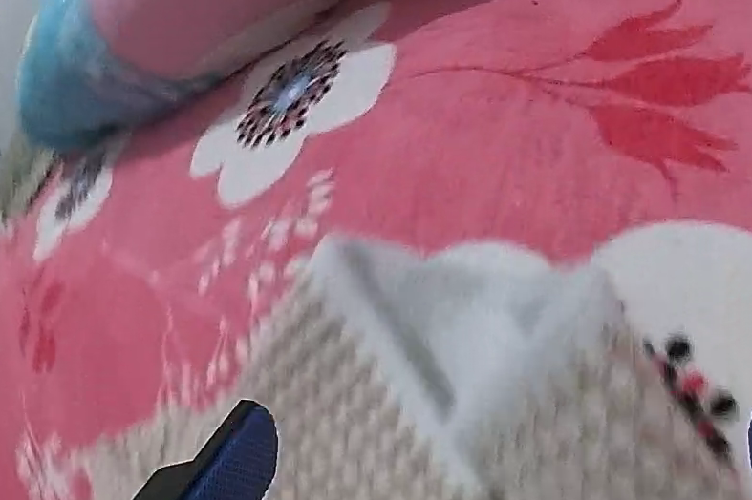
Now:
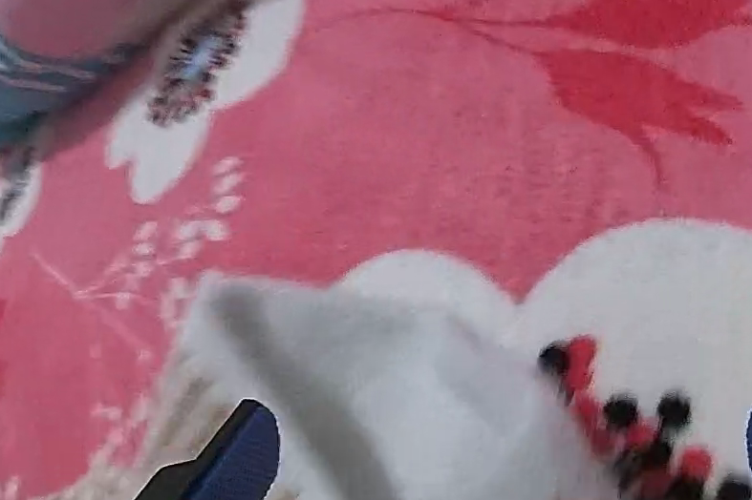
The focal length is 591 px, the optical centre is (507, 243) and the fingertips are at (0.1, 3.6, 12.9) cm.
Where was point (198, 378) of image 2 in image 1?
[313, 304]
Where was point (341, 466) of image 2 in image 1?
[427, 365]
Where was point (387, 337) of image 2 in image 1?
[463, 295]
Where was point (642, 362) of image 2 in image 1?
[655, 314]
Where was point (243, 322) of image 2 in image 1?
[356, 266]
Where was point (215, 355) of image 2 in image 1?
[333, 285]
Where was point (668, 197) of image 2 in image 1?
[680, 206]
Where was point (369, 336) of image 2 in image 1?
[449, 295]
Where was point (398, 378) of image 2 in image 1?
[471, 323]
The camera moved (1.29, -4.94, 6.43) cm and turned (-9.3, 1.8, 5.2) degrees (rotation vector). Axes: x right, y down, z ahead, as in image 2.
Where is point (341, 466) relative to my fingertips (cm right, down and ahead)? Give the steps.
Match in image 1: (427, 365)
Lens distortion: large, but it has little effect on this depth
Corrected for the turn = (427, 365) rotated by (9.3, -1.8, -5.2) degrees = (417, 275)
Shift in y = 275 − 466 = -191 px
Pixels from centre = 275 − 243 = 32 px
Depth = (focal length × move down − pixels from centre × move ahead) / shift = (591 × (-4.94) − 32 × 6.43) / (-191) = (-2919.54 − 205.76) / (-191) = -3125.3 / (-191) = 16.4 cm
Right of the camera ≈ -5.0 cm
Down from the camera ≈ 6.7 cm
Offset = (right, down, depth) − fingertips = (-5.0, 6.7, 16.4) − (0.1, 3.6, 12.9) = (-5.1, 3.1, 3.5) cm
Would closing now pinch that exact spot? no
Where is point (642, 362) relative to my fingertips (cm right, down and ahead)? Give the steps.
Match in image 1: (655, 314)
Lens distortion: small
Corrected for the turn = (655, 314) rotated by (9.3, -1.8, -5.2) degrees = (636, 205)
Shift in y = 205 − 362 = -157 px
Pixels from centre = 205 − 243 = -38 px
Depth = (focal length × move down − pixels from centre × move ahead) / shift = (591 × (-4.94) − (-38) × 6.43) / (-157) = (-2919.54 − (-244.34)) / (-157) = -2675.2 / (-157) = 17.0 cm
Right of the camera = (x − centre x) × depth / focal length = (642 − 507) × 17.0 / 591 = 3.9 cm
Down from the camera = (y − centre y) × depth / focal length = (362 − 243) × 17.0 / 591 = 3.4 cm
Offset = (right, down, depth) − fingertips = (3.9, 3.4, 17.0) − (0.1, 3.6, 12.9) = (3.8, -0.2, 4.1) cm
Would closing now pinch that exact spot? no
